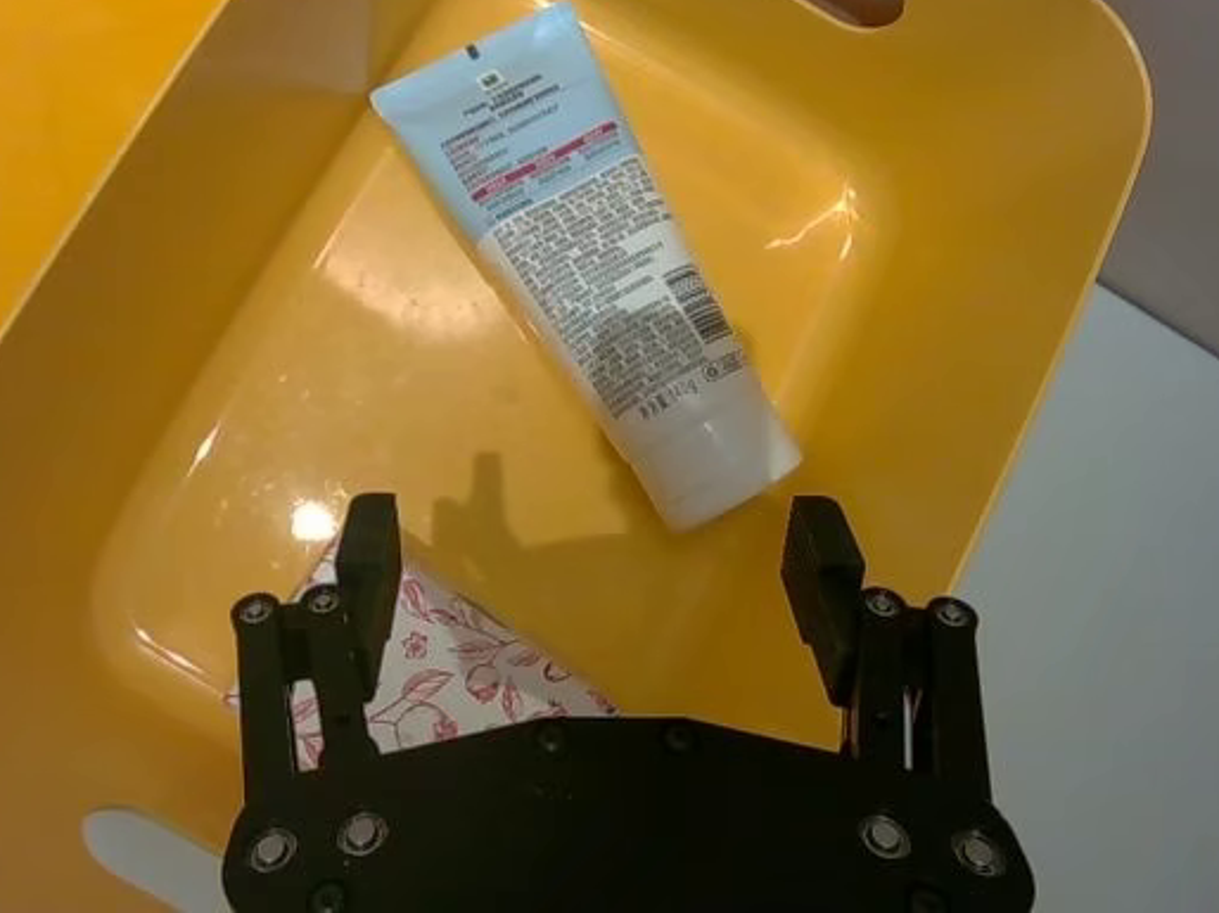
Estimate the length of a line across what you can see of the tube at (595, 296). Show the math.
Real size: about 16.8 cm
Edges: (467, 45), (709, 519)
Size in the image = sqrt((709 - 467)^2 + (519 - 45)^2) = 532 px
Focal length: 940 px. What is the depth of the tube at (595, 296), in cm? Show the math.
Distance from the camera = focal length * real size / size in the image = 940 * 16.8 / 532 = 29.7 cm
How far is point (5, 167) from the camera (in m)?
0.309
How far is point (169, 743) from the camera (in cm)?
28.1
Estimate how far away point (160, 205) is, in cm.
22.5
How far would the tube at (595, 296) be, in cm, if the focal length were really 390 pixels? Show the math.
Distance from the camera = focal length * real size / size in the image = 390 * 16.8 / 532 = 12.3 cm
